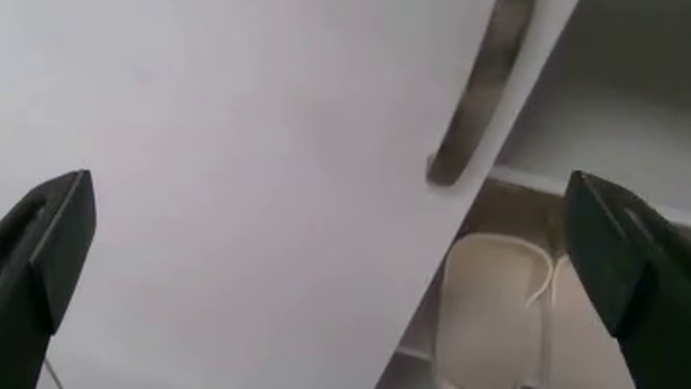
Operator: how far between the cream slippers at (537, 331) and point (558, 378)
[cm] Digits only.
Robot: 3.8
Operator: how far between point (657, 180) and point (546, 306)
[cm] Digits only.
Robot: 18.7
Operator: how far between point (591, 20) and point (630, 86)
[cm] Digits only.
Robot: 6.0
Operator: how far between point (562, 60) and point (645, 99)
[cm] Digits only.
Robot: 5.2
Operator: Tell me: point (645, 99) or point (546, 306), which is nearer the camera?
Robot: point (645, 99)
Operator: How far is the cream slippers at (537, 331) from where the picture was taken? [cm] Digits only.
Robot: 48.3
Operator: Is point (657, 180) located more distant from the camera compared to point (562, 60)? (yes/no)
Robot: No
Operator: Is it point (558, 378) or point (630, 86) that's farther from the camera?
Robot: point (558, 378)
